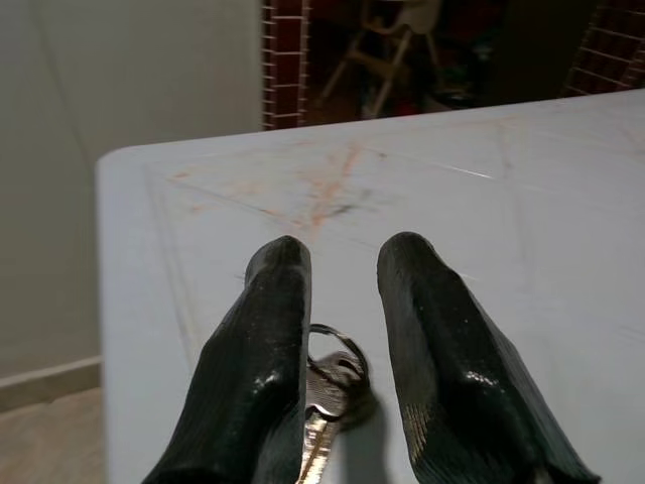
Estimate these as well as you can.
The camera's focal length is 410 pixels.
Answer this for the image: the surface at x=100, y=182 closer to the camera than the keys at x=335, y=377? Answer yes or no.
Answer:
No.
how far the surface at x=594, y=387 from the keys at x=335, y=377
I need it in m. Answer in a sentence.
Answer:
The estimated distance from the keys at x=335, y=377 to the surface at x=594, y=387 is 0.096 m.
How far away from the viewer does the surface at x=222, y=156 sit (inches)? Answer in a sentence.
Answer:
From the lens, the surface at x=222, y=156 is about 10.7 in away.
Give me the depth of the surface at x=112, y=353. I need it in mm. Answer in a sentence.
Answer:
In this image, the depth of the surface at x=112, y=353 is roughly 145 mm.
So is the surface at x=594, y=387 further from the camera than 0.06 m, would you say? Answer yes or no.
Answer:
Yes.
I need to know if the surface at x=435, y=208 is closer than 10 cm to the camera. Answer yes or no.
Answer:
No.
